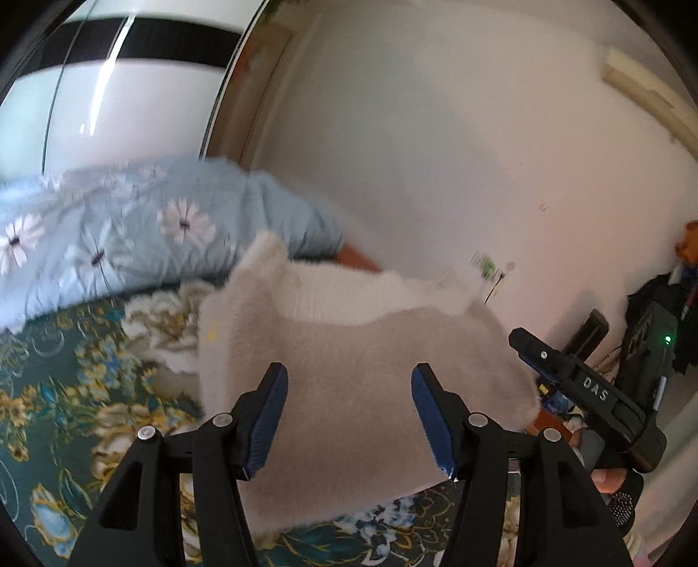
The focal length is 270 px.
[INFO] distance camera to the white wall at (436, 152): 1500 millimetres.
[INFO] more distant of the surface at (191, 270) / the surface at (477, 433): The surface at (191, 270).
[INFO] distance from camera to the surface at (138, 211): 420 millimetres.
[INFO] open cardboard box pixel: No open cardboard box in view.
